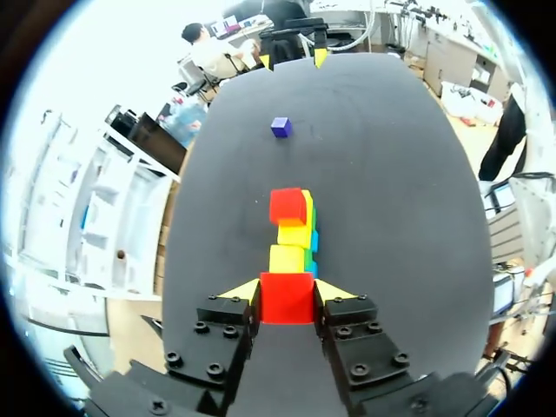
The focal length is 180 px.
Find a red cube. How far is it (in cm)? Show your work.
Pixel: (288, 204)
Edge pixels: (270, 207), (306, 207)
Apparent span = 306 - 270 = 36 px
True span: about 3.4 cm
Distance from the camera = focal length * true span / apparent span = 180 * 3.4 / 36 = 17.0 cm
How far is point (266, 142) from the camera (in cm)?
37.3
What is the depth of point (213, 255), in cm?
31.9
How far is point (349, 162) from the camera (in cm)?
30.0
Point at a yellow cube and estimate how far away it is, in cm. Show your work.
Pixel: (287, 258)
Edge pixels: (269, 258), (303, 258)
Apparent span = 303 - 269 = 34 px
True span: about 3.6 cm
Distance from the camera = focal length * true span / apparent span = 180 * 3.6 / 34 = 19.1 cm
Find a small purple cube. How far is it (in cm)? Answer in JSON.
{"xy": [281, 126], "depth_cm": 33.5}
